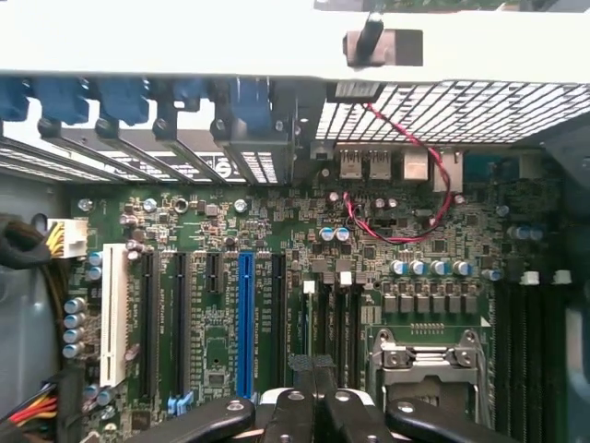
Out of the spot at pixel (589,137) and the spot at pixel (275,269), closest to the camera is the spot at pixel (589,137).
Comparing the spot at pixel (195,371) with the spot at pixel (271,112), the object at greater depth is the spot at pixel (195,371).
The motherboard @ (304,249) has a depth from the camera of 24 cm.
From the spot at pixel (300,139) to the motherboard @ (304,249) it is 7 cm.
